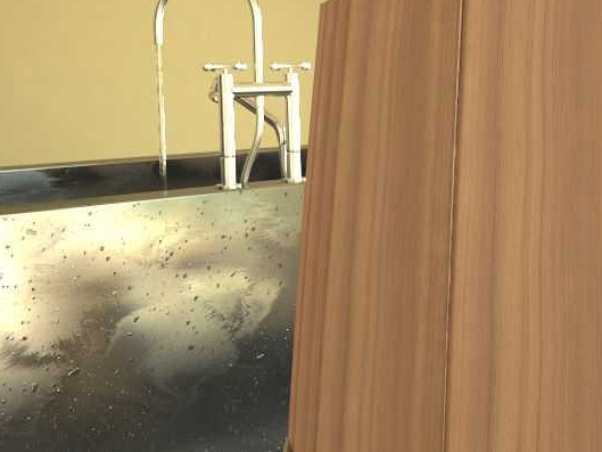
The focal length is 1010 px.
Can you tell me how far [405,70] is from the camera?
282mm

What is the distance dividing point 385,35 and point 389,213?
0.17 feet

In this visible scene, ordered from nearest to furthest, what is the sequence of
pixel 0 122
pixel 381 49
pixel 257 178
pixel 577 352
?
pixel 577 352, pixel 381 49, pixel 257 178, pixel 0 122

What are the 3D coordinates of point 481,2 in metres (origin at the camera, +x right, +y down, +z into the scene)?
(0.05, -0.06, 0.26)

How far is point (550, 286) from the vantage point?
0.85 ft

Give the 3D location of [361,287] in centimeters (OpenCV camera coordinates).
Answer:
(2, 2, 30)

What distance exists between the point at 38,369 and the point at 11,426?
0.33 ft

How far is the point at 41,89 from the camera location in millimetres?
5238

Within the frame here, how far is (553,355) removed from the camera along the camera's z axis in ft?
0.85

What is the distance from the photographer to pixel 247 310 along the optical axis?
6.65 ft

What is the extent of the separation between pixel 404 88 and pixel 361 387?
9 cm

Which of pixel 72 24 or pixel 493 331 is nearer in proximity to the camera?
pixel 493 331

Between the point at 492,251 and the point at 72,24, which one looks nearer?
the point at 492,251

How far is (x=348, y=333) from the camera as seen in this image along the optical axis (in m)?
0.30

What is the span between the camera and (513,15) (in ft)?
0.85

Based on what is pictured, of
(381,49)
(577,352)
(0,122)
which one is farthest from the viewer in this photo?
(0,122)

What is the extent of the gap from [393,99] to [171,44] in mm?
5524

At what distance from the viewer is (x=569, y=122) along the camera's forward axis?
0.84 ft

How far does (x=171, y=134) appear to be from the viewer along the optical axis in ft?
18.8

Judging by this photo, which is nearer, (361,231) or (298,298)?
(361,231)

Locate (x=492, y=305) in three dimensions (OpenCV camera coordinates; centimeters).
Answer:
(5, 2, 27)

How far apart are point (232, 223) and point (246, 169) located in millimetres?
157

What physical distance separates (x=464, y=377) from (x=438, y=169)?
56 millimetres
